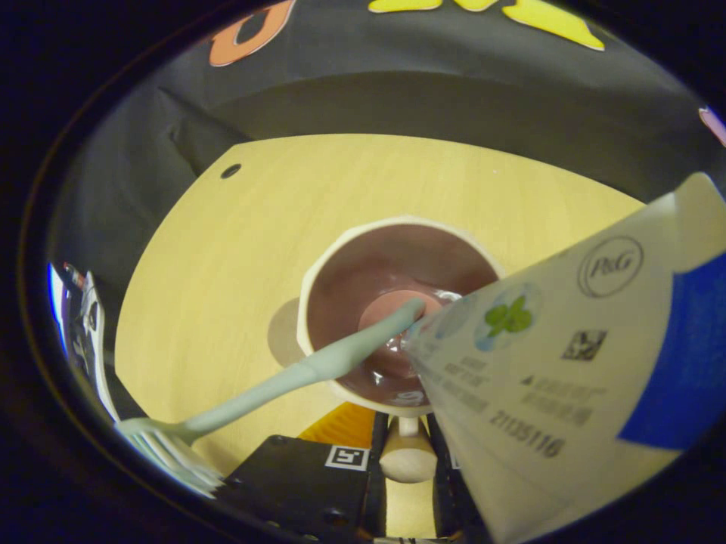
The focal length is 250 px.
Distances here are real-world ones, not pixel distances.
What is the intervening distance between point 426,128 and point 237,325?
494 millimetres

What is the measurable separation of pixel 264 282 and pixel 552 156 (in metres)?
0.560

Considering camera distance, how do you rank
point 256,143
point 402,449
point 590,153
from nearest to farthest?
point 402,449 → point 590,153 → point 256,143

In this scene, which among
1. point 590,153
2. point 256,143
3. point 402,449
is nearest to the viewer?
point 402,449

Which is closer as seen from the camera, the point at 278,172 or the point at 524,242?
the point at 524,242

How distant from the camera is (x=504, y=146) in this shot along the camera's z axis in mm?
352

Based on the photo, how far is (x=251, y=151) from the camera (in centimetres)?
47.6

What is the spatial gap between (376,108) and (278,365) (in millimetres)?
493

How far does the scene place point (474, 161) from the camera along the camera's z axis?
0.338m

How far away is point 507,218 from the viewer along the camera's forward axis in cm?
27.0

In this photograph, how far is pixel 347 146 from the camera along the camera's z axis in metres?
0.403

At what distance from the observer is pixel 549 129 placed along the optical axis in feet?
0.851

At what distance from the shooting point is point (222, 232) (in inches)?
14.12

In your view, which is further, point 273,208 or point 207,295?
point 273,208

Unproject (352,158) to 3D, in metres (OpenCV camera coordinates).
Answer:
(-0.028, -0.223, 0.381)

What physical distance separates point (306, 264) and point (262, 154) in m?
0.366

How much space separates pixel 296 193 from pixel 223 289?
0.650ft

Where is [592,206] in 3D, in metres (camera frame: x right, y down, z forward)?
(0.381, -0.136, 0.258)

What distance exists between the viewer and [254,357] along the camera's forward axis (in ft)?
0.840

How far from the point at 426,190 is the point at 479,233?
10.7cm

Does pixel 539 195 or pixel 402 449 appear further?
pixel 539 195

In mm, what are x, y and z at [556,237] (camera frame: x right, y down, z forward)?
(256, -56, 245)

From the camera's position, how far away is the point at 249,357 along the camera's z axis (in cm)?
25.8
